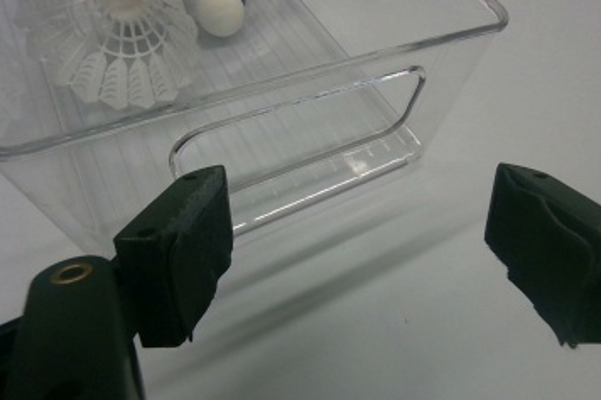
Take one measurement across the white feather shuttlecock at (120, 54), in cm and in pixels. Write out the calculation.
True span ≈ 8.2 cm
Edge pixels: (31, 54), (198, 54)
Apparent span = 198 - 31 = 167 px
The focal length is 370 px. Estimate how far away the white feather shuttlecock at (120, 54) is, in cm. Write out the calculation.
Distance = focal length × true span / apparent span = 370 × 8.2 / 167 = 18.2 cm
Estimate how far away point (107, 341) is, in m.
0.054
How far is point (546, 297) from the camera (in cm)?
8.3
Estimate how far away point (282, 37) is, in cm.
22.3
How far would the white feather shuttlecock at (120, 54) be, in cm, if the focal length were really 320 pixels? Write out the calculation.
Distance = focal length × true span / apparent span = 320 × 8.2 / 167 = 15.7 cm
